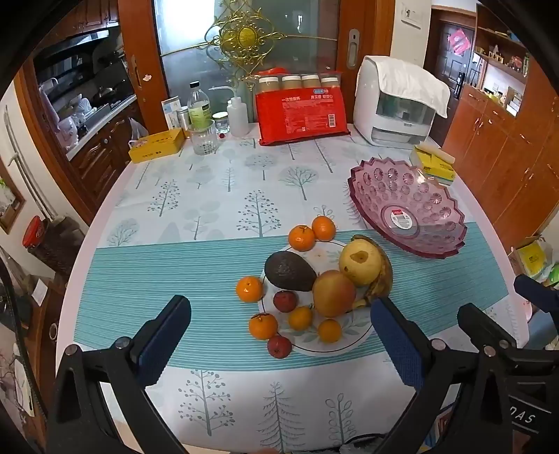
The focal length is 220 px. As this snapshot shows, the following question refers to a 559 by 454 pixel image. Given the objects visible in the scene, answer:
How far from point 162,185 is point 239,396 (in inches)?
19.87

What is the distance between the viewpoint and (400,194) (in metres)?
0.44

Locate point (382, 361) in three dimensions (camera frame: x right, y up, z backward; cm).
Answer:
(15.6, -18.6, -25.5)

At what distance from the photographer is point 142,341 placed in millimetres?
65

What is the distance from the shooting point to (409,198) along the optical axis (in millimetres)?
438

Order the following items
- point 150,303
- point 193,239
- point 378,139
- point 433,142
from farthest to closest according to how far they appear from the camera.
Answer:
point 433,142 → point 378,139 → point 193,239 → point 150,303

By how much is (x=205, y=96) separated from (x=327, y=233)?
1.887 feet

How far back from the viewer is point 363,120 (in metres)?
0.57

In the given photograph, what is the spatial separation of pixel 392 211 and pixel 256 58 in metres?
0.63

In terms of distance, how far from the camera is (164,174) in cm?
52.7

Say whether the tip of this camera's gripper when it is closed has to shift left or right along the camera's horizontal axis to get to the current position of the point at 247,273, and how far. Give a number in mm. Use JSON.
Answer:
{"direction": "left", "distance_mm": 51}

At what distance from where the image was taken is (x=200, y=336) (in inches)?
11.23

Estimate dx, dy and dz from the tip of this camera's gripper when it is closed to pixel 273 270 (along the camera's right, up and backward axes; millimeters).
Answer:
(-7, -12, -174)

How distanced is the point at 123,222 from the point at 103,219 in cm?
9.3

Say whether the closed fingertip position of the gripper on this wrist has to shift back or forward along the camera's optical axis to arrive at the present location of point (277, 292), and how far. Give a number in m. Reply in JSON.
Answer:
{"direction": "forward", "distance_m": 0.180}

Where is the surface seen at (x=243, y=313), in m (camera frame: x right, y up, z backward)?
(-0.053, -0.116, -0.309)

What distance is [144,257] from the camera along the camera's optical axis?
367 mm

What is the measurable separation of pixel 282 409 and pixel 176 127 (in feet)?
2.75

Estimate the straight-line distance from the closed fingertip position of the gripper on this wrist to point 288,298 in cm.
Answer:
17.4

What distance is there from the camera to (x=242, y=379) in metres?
0.25

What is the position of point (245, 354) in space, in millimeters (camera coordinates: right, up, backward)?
(-47, -168, -271)

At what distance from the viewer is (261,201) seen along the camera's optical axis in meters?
0.45

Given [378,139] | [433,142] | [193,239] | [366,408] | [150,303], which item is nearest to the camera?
[366,408]

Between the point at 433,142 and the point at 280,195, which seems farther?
the point at 433,142

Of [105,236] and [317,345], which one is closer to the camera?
[317,345]

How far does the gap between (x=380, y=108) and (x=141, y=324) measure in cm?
76.5

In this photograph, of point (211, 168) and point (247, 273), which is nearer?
point (247, 273)
